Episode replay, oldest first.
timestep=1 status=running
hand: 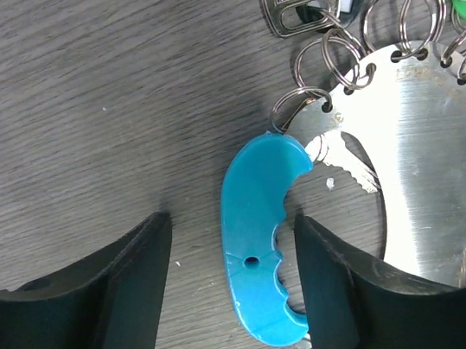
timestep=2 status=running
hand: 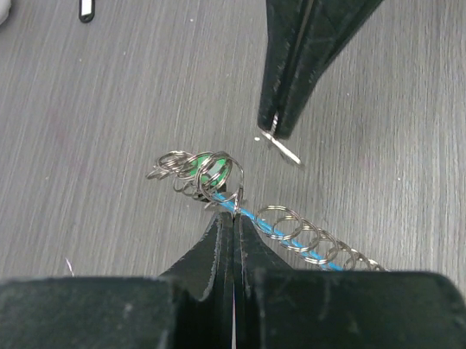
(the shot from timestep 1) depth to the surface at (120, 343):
8.2 cm
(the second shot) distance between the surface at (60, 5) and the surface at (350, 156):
43.4 cm
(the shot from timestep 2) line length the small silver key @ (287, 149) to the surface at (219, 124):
7.7 cm
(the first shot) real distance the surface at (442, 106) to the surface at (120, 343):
13.4 cm
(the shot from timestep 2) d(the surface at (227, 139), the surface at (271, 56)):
23.5 cm
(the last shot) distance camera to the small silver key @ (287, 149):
32.6 cm
